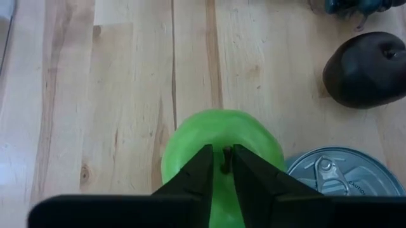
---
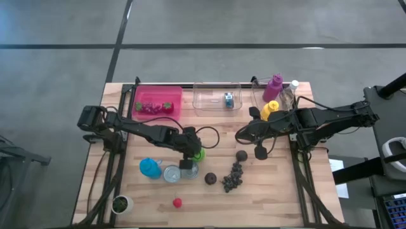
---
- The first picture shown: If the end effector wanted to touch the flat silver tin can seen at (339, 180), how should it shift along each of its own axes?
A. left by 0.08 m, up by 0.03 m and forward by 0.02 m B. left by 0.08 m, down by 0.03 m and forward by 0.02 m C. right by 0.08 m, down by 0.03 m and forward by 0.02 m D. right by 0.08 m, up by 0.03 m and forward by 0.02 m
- C
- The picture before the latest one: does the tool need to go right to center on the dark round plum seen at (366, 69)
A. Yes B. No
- A
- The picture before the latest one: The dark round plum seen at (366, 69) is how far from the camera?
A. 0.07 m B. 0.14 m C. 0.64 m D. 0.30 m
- B
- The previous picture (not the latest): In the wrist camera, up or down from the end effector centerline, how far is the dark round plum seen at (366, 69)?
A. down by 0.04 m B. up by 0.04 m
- B
